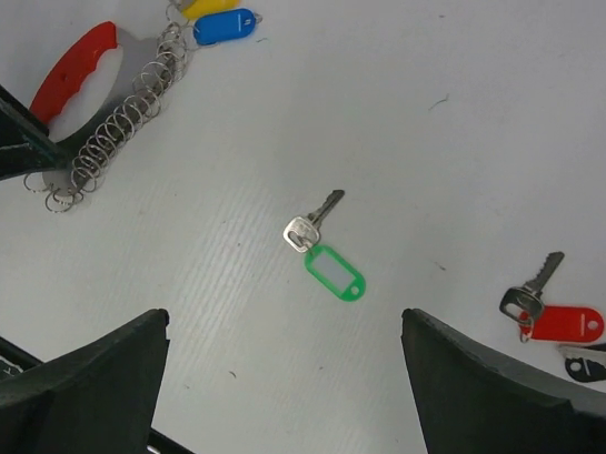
<question>The arm must reach the blue key @ column 231, row 24, starting from the red key @ column 560, row 324; which direction across the image is that, right or left?</question>
<answer>left</answer>
<question>Which way should the wrist shift in the image, right or left, to go from hovering above the red key @ column 560, row 324 to hovering above the blue key @ column 231, row 24?</question>
<answer>left</answer>
